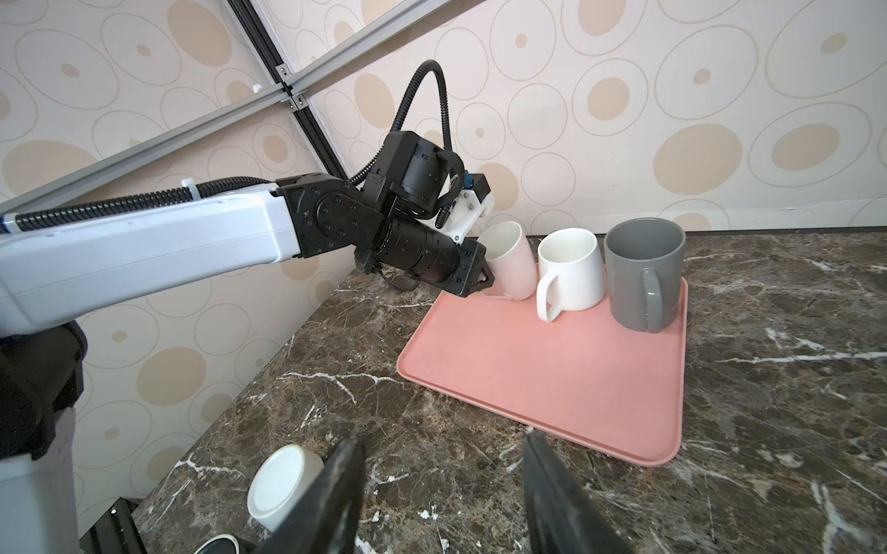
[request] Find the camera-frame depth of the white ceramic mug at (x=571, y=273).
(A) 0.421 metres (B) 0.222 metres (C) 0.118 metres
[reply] (A) 0.421 metres
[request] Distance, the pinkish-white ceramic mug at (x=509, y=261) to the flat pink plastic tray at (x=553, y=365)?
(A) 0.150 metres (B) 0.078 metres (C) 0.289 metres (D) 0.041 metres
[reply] (A) 0.150 metres
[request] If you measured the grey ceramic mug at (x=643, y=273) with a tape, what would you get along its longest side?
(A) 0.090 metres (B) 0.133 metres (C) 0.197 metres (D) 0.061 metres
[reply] (B) 0.133 metres
